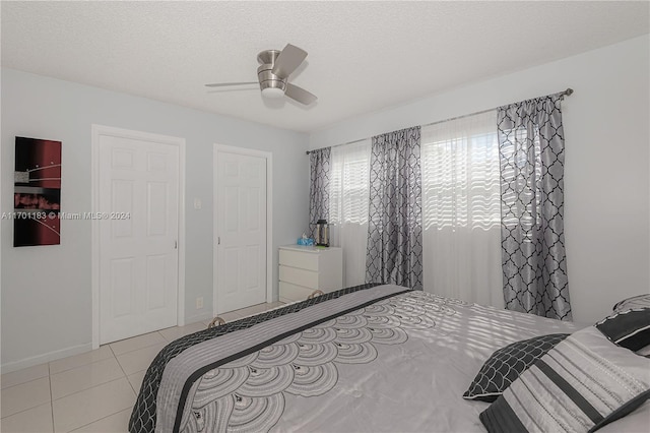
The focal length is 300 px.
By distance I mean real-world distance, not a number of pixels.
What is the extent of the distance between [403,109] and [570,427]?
3.26m

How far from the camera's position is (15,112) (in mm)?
2510

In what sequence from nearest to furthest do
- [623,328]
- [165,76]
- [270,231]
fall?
[623,328] → [165,76] → [270,231]

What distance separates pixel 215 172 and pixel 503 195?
3187mm

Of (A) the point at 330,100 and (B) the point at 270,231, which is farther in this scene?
(B) the point at 270,231

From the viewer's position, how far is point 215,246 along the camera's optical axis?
3748mm

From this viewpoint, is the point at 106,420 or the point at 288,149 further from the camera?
the point at 288,149

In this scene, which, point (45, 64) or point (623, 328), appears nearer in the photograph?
point (623, 328)

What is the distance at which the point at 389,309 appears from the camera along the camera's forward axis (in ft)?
6.69

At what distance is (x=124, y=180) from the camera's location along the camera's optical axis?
3100 mm

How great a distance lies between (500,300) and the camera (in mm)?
2748

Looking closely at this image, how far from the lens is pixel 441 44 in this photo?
7.18ft

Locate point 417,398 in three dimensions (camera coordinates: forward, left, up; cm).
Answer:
(111, -35, -68)

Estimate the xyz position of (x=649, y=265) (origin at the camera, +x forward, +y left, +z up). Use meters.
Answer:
(2.08, -2.29, -0.35)

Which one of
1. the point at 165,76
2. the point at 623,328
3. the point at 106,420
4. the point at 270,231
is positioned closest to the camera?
the point at 623,328

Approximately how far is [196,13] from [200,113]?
188cm

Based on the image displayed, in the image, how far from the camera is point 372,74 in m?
2.68

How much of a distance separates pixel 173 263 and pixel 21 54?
2215mm

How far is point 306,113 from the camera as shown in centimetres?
371

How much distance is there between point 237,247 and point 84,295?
5.37ft

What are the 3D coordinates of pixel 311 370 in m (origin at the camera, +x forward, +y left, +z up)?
(1.27, 0.06, -0.66)

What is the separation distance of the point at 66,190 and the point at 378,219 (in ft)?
10.6

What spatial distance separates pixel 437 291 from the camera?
3143 mm
